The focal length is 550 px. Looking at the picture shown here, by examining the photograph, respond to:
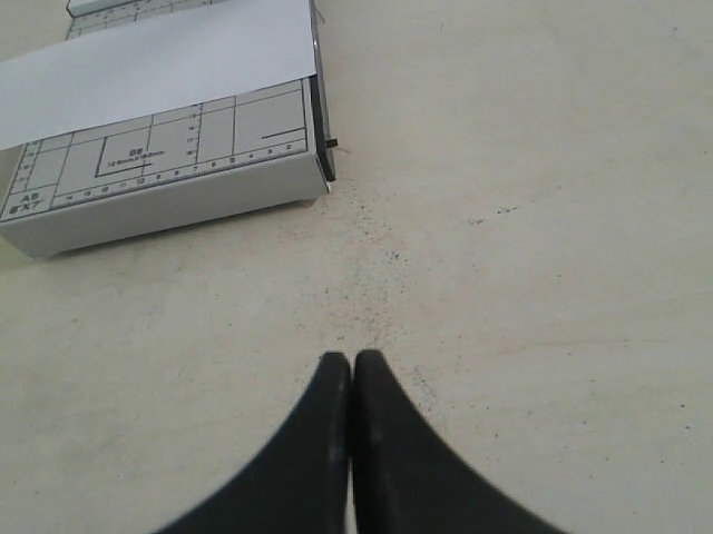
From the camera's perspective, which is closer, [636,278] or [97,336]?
[636,278]

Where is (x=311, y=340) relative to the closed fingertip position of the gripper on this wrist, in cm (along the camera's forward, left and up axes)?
(13.1, 1.9, -1.3)

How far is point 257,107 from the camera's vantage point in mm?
301

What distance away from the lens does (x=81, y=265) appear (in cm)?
31.1

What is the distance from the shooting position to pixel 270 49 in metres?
0.33

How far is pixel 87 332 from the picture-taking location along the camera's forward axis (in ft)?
0.93

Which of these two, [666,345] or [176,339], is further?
[176,339]

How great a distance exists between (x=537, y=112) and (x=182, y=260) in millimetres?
210

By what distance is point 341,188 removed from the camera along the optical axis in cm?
30.3

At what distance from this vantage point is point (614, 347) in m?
0.22

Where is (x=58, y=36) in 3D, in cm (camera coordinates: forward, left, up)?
(48.1, 25.7, 18.1)

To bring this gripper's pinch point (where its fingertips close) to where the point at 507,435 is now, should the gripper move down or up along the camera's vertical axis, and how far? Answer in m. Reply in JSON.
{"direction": "down", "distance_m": 0.041}

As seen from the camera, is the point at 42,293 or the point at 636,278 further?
the point at 42,293

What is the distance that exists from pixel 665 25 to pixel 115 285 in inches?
13.57

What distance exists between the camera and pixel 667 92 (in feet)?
0.96

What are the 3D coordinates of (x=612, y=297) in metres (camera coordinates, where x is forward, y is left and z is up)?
(0.233, -0.108, -0.023)

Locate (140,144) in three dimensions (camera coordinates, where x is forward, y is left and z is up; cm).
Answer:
(30.4, 11.8, 5.5)

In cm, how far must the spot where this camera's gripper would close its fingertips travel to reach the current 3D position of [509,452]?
11.4

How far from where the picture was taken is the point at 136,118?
0.32 m

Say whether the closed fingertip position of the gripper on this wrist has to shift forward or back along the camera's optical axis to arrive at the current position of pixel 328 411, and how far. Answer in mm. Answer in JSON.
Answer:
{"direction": "back", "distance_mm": 30}

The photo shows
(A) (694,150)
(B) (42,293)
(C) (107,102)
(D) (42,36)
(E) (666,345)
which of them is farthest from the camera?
(D) (42,36)

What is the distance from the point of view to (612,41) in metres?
0.32

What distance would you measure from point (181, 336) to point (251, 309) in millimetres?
36

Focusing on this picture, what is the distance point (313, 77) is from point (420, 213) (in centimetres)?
9.9

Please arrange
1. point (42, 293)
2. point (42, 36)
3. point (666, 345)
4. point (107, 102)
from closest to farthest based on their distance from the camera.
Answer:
point (666, 345) < point (42, 293) < point (107, 102) < point (42, 36)

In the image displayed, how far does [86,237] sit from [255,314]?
111 mm

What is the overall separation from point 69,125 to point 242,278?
151 mm
